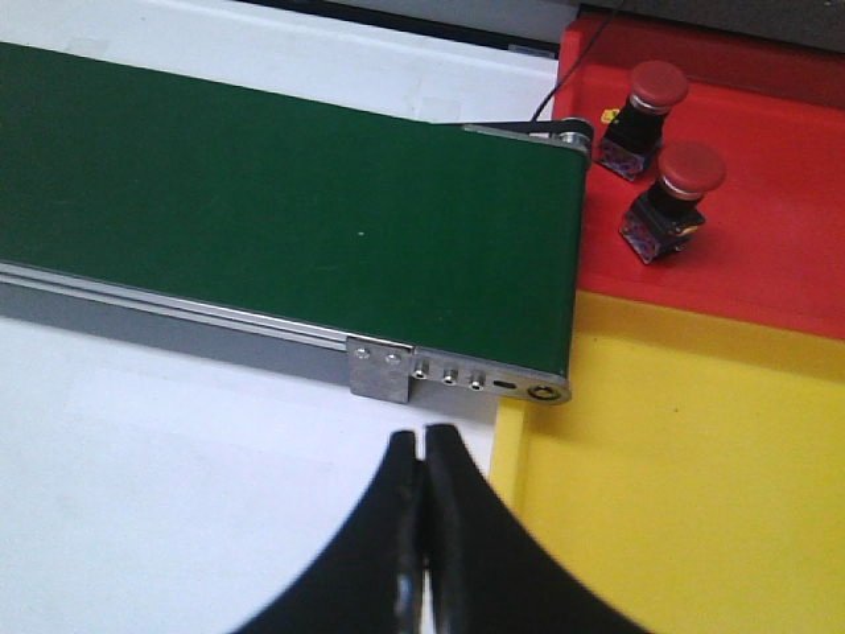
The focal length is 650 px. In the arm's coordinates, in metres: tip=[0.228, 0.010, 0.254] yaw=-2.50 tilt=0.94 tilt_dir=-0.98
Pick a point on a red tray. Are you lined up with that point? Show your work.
Red tray: pixel (763, 263)
Going straight down, the gripper lands: below the image
Gap right in the image ~ 0.241 m
Gap up in the image ~ 0.222 m
Image right, in the arm's axes = (cos(yaw), sin(yaw)) = (cos(-2.50), sin(-2.50)) = (-0.801, -0.598)
Image up, in the arm's axes = (-sin(yaw), cos(yaw)) = (0.598, -0.801)
Move = gap right * image right + gap up * image up = 0.241 * (-0.801, -0.598) + 0.222 * (0.598, -0.801) = (-0.060, -0.322) m
New position = tip + move = (0.228, 0.010) + (-0.060, -0.322) = (0.168, -0.312) m
Length of the move = sqrt((-0.060)**2 + (-0.322)**2) = 0.328 m
Lined up (within 0.02 m)? 0.328 >= 0.02, so no
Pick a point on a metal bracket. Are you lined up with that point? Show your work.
Metal bracket: pixel (379, 363)
Going straight down, the gripper lands: below the image
Gap right in the image ~ -0.013 m
Gap up in the image ~ 0.120 m
Image right, in the arm's axes = (cos(yaw), sin(yaw)) = (cos(-2.50), sin(-2.50)) = (-0.801, -0.598)
Image up, in the arm's axes = (-sin(yaw), cos(yaw)) = (0.598, -0.801)
Move = gap right * image right + gap up * image up = -0.013 * (-0.801, -0.598) + 0.120 * (0.598, -0.801) = (0.082, -0.088) m
New position = tip + move = (0.228, 0.010) + (0.082, -0.088) = (0.310, -0.078) m
Length of the move = sqrt(0.082**2 + (-0.088)**2) = 0.120 m
Lined up (within 0.02 m)? 0.120 >= 0.02, so no
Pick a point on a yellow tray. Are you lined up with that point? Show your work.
Yellow tray: pixel (684, 482)
Going straight down, the gripper lands: below the image
Gap right in the image ~ 0.155 m
Gap up in the image ~ 0.075 m
Image right, in the arm's axes = (cos(yaw), sin(yaw)) = (cos(-2.50), sin(-2.50)) = (-0.801, -0.598)
Image up, in the arm's axes = (-sin(yaw), cos(yaw)) = (0.598, -0.801)
Move = gap right * image right + gap up * image up = 0.155 * (-0.801, -0.598) + 0.075 * (0.598, -0.801) = (-0.079, -0.153) m
New position = tip + move = (0.228, 0.010) + (-0.079, -0.153) = (0.149, -0.143) m
Length of the move = sqrt((-0.079)**2 + (-0.153)**2) = 0.172 m
Lined up (within 0.02 m)? 0.172 >= 0.02, so no
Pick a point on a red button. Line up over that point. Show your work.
Red button: pixel (658, 82)
Going straight down, the gripper lands: below the image
Gap right in the image ~ 0.158 m
Gap up in the image ~ 0.302 m
Image right, in the arm's axes = (cos(yaw), sin(yaw)) = (cos(-2.50), sin(-2.50)) = (-0.801, -0.598)
Image up, in the arm's axes = (-sin(yaw), cos(yaw)) = (0.598, -0.801)
Move = gap right * image right + gap up * image up = 0.158 * (-0.801, -0.598) + 0.302 * (0.598, -0.801) = (0.054, -0.336) m
New position = tip + move = (0.228, 0.010) + (0.054, -0.336) = (0.282, -0.326) m
Length of the move = sqrt(0.054**2 + (-0.336)**2) = 0.340 m
Already lined up (within 0.02 m)? 0.340 >= 0.02, so no
